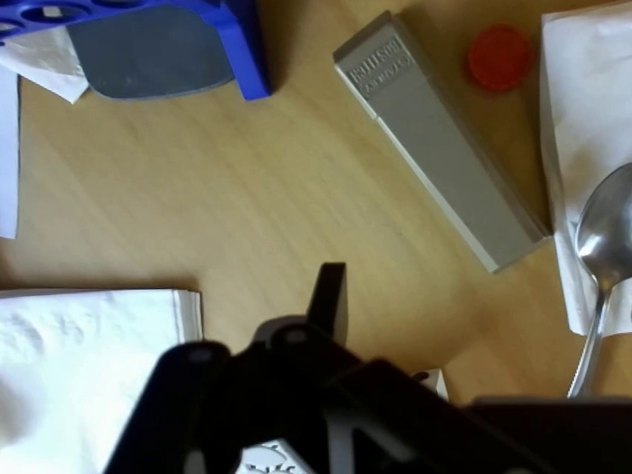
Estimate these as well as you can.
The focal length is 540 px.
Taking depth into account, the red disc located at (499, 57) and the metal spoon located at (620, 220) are 9.9cm apart.
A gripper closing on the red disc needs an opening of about 3.4cm.
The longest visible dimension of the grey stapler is 12.4cm.
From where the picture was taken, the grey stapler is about 23.7cm away.
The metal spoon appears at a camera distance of 25.1cm.
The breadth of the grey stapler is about 3.1cm.
